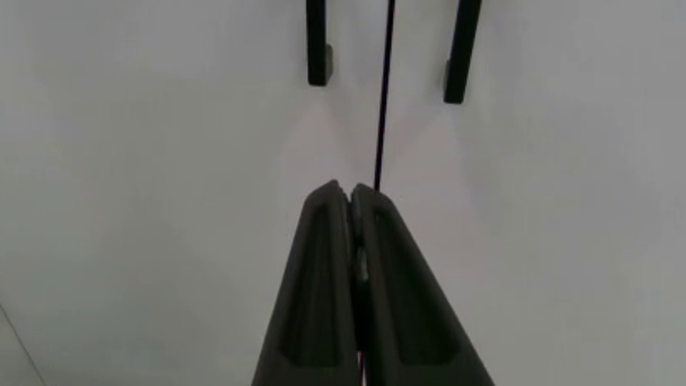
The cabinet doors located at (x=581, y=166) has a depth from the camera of 13 inches.
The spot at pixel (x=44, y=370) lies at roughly 24 inches from the camera.
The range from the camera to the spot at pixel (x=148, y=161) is 15 inches.
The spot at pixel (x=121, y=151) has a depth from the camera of 15 inches.
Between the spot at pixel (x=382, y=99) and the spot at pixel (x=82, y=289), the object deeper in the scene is the spot at pixel (x=82, y=289).
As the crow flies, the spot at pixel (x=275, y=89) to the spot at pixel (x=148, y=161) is 5 inches.
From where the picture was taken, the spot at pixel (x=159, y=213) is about 17 inches away.
